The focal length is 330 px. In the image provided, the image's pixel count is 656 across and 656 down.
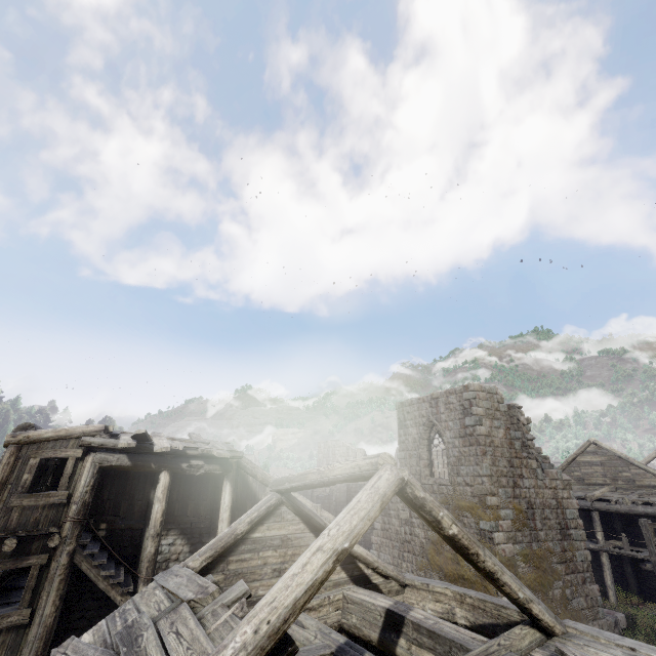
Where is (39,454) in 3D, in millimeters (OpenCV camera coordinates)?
(-8831, 3874, 10039)

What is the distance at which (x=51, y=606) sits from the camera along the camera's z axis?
8938mm

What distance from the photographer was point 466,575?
1388cm

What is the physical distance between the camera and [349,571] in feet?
31.0

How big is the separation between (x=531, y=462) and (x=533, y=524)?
102 inches

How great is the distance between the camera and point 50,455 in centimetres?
1016

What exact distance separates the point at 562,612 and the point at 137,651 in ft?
54.3

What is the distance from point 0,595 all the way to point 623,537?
99.7ft

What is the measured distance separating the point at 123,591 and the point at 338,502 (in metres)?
31.1

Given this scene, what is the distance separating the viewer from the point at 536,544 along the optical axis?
1397 cm

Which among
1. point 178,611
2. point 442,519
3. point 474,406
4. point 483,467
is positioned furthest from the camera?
point 474,406

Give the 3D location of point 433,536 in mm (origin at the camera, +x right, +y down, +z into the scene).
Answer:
(5090, 10105, 15891)

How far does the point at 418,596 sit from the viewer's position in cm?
970

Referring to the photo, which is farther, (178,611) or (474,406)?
(474,406)

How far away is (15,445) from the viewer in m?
9.86

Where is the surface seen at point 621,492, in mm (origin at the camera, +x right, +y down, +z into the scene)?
(18760, 10509, 20953)

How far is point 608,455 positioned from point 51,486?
33.5 m

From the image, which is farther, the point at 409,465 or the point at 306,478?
the point at 409,465

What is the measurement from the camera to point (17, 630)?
8656 mm

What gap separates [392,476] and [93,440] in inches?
395

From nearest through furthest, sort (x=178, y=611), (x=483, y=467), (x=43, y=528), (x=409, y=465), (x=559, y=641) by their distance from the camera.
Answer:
(x=178, y=611) < (x=559, y=641) < (x=43, y=528) < (x=483, y=467) < (x=409, y=465)

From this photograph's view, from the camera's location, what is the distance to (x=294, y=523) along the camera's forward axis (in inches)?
359
